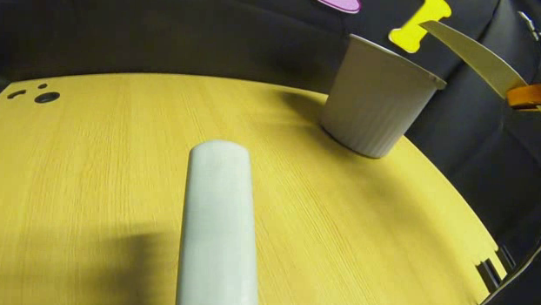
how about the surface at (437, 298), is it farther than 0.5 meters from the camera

No

